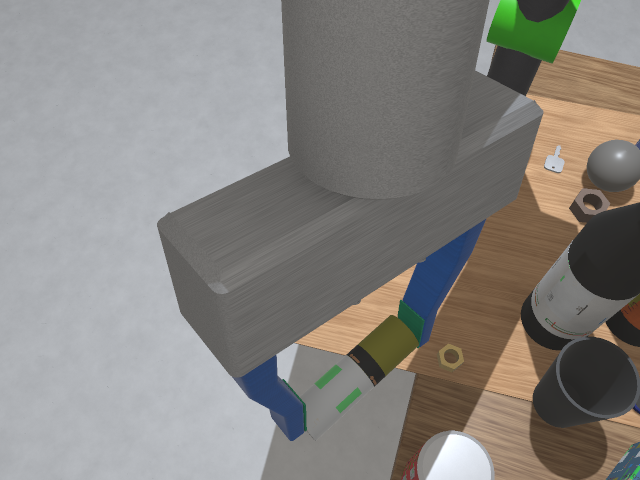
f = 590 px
**Question:** For this image, determine the depth of the nut seen at column 593, row 200.
(A) 76.4 cm (B) 131.6 cm
**Answer:** A

**Question:** Report the point-to-point distance between the ball seen at column 614, row 165 and the surface at column 353, row 330.
(A) 171.2 cm (B) 38.1 cm (C) 80.8 cm
**Answer:** B

**Question:** does the surface at column 636, row 169 sit further than 170 cm away from the lens
(A) No (B) Yes
**Answer:** A

